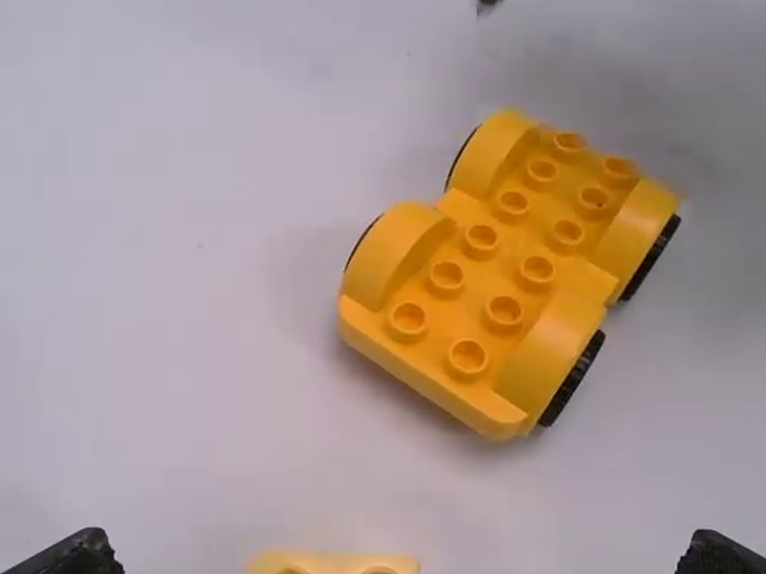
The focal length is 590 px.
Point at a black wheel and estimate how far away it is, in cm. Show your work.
Position in the image: (588, 355)
Edges: (544, 426), (603, 333)
Size in the image = sqrt((603 - 544)^2 + (426 - 333)^2) = 110 px
Physical size: about 2.5 cm
Depth = focal length * physical size / size in the image = 590 * 2.5 / 110 = 13.4 cm
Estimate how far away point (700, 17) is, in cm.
25.7
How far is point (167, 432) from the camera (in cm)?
13.9
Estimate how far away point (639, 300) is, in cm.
17.2
